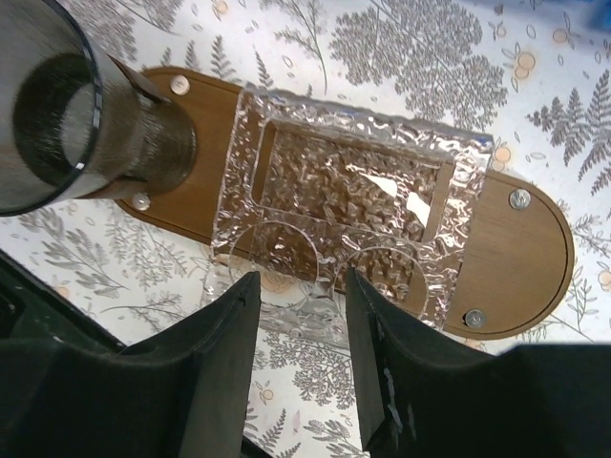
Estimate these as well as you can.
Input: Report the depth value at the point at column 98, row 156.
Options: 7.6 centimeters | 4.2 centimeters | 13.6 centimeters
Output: 13.6 centimeters
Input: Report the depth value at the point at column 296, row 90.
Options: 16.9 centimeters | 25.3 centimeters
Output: 25.3 centimeters
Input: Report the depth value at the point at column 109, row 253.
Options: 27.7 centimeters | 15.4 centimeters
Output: 27.7 centimeters
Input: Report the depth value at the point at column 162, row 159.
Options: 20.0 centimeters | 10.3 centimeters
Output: 20.0 centimeters
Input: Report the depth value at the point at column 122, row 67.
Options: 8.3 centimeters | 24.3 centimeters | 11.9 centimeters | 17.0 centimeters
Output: 17.0 centimeters
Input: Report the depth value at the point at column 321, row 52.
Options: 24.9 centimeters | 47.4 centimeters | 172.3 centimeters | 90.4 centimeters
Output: 24.9 centimeters
